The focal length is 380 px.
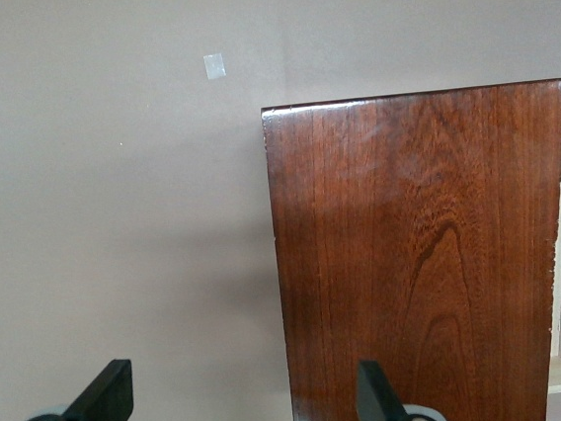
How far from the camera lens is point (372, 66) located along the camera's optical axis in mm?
517

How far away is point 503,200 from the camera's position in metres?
0.34

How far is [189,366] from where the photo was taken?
587 millimetres

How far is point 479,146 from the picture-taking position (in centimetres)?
33.2

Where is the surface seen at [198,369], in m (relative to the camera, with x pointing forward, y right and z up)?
(0.589, -0.130, -0.250)

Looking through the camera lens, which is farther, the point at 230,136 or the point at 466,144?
the point at 230,136

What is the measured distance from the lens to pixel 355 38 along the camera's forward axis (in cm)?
51.0

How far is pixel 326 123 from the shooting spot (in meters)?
0.32

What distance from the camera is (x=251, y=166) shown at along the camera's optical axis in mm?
536

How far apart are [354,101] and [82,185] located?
40.4cm

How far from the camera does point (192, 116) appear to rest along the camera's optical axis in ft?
1.71

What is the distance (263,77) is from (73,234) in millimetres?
351

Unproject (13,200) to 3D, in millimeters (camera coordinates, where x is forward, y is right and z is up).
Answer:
(533, -382, 15)

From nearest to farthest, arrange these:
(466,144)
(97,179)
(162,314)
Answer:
1. (466,144)
2. (97,179)
3. (162,314)

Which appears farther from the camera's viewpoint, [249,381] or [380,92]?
[249,381]

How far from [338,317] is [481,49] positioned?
410mm

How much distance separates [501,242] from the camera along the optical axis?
34.9cm

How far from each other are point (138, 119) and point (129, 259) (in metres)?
0.20

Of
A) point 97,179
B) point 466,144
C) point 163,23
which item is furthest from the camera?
point 97,179

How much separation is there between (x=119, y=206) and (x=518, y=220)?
484 millimetres

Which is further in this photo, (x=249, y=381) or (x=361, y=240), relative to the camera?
(x=249, y=381)

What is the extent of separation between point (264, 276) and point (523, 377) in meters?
0.33

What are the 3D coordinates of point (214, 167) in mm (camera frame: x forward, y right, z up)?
(535, -92, 60)
